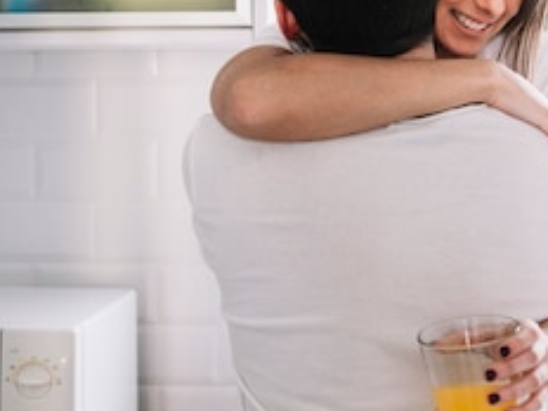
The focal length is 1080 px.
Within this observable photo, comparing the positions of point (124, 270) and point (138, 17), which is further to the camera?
point (124, 270)

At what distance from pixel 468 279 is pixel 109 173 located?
135 centimetres

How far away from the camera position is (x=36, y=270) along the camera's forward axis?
2.19 metres

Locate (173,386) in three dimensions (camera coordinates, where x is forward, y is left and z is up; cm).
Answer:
(217, 19, -35)

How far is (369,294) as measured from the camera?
90 cm

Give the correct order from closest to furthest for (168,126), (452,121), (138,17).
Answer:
(452,121) → (138,17) → (168,126)

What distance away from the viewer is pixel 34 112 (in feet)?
7.08

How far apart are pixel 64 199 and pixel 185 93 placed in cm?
31

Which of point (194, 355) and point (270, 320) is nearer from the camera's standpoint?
point (270, 320)

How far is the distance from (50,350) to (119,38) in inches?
19.3

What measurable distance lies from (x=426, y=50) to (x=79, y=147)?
1.25 m

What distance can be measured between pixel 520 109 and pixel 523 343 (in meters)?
0.23

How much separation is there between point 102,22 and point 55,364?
532 mm

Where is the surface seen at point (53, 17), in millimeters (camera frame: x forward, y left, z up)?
(1764, 342, 296)

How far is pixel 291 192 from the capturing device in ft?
2.96

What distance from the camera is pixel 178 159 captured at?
2.12 meters

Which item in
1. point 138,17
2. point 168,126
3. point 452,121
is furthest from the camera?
point 168,126

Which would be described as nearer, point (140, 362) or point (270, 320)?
point (270, 320)

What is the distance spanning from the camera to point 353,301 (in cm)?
90

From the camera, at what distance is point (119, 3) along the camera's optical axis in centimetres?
175

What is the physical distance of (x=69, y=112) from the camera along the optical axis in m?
2.15

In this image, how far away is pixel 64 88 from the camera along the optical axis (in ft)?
7.02

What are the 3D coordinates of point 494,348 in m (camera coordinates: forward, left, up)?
(0.88, -0.18, -0.12)
